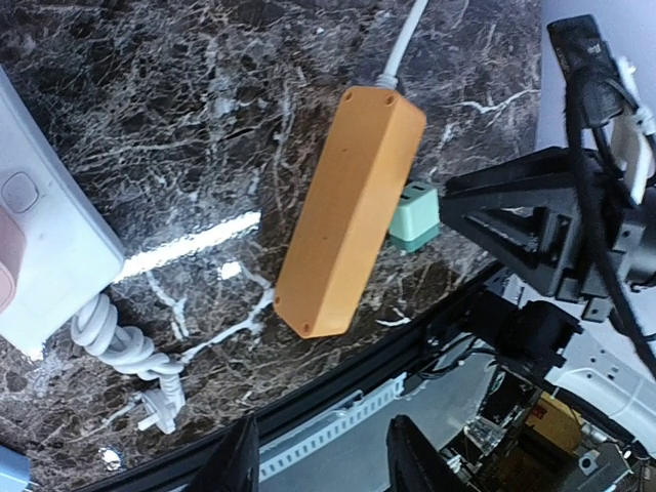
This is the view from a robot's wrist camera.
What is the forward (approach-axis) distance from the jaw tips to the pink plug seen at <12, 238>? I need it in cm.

3 centimetres along the approach axis.

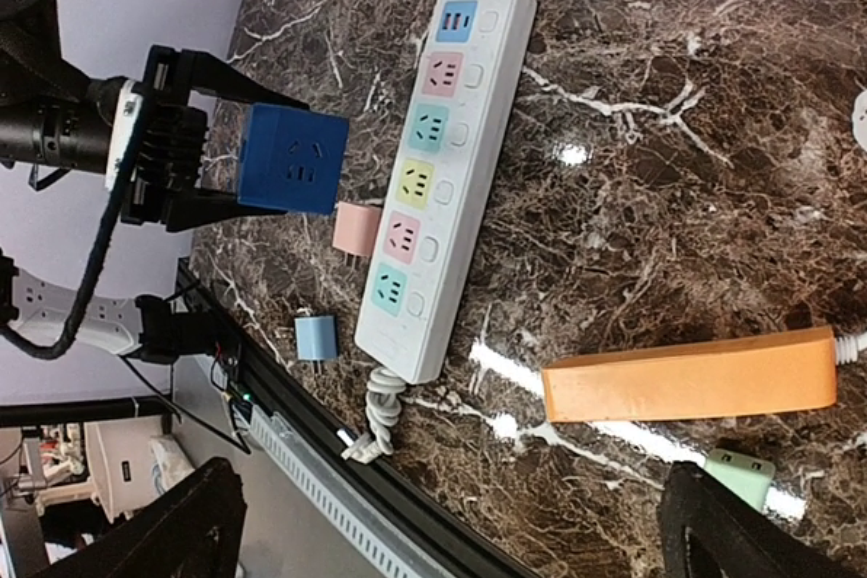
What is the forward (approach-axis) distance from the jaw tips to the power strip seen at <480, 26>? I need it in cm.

30 centimetres along the approach axis.

